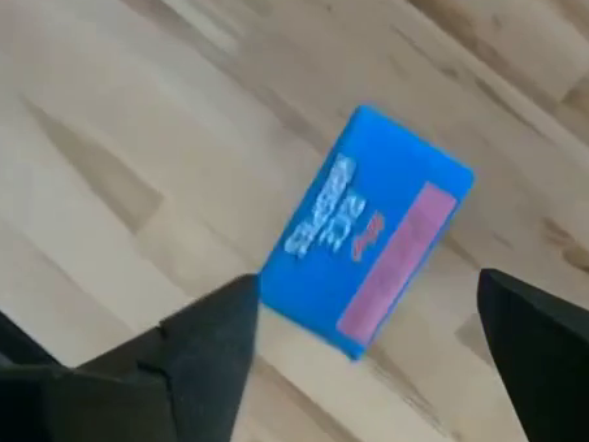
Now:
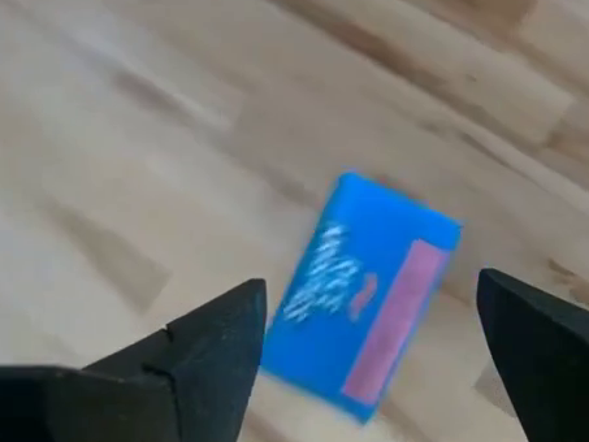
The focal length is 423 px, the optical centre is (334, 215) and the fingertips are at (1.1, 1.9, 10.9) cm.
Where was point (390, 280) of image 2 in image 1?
[396, 223]
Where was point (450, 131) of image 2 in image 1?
[468, 78]
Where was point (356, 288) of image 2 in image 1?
[361, 228]
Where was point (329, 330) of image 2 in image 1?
[328, 268]
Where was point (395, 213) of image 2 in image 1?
[408, 155]
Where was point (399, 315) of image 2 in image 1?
[401, 259]
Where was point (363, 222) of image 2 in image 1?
[375, 161]
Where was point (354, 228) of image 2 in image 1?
[364, 165]
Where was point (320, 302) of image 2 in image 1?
[323, 238]
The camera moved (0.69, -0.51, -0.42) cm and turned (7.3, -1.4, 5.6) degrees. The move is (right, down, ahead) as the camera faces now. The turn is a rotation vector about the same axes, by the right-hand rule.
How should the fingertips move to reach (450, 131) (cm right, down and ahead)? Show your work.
In image 1: (468, 78)
Lens distortion: small
Without the rotation = (468, 78) rotated by (-7.3, 1.4, -5.6) degrees = (464, 122)
Disparity in x = 464 - 450 = 14 px
Pixels from centre = 464 - 334 = 130 px
Depth = (focal length * move right - pixels from centre * move ahead) / disparity = (423 * 0.69 - 130 * (-0.42)) / 14 = (291.87 - (-54.6)) / 14 = 346.47 / 14 = 24.7 cm
Right of the camera = (x - centre x) * depth / focal length = (450 - 334) * 24.7 / 423 = 6.8 cm
Down from the camera = (y - centre y) * depth / focal length = (131 - 215) * 24.7 / 423 = -4.9 cm
Offset = (right, down, depth) - fingertips = (6.8, -4.9, 24.7) - (1.1, 1.9, 10.9) = (5.7, -6.8, 13.8) cm
Between the fingers? no
